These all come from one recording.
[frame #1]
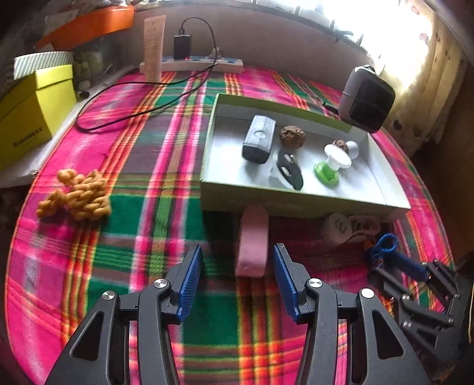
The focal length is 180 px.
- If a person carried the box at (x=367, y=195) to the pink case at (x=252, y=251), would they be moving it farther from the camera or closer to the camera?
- Closer
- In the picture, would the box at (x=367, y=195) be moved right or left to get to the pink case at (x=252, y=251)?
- Left
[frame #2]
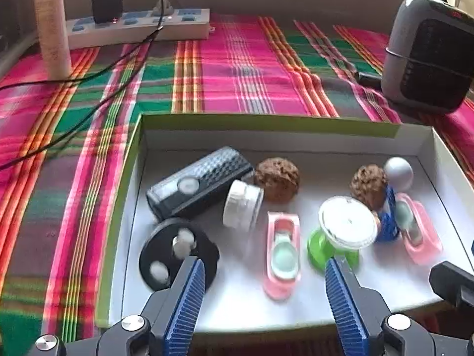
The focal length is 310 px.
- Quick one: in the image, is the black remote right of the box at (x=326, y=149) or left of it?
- Left
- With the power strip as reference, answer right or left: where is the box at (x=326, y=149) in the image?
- Right
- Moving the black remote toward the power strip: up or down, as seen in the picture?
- Up
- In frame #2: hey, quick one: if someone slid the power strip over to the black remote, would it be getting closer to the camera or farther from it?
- Closer
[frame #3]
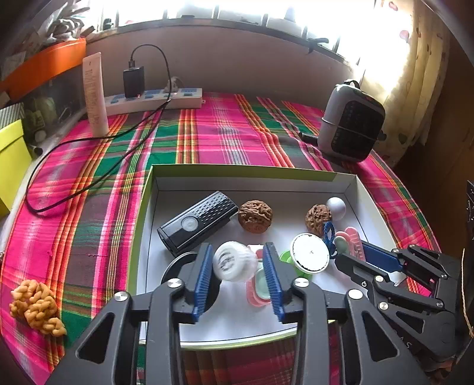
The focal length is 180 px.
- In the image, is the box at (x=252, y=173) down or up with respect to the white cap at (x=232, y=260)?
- Up
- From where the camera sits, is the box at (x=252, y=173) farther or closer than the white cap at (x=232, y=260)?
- Farther
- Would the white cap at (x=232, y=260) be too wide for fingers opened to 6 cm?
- Nope
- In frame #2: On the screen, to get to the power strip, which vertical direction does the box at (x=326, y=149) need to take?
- Up
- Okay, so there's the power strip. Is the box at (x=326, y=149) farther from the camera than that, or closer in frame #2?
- Closer
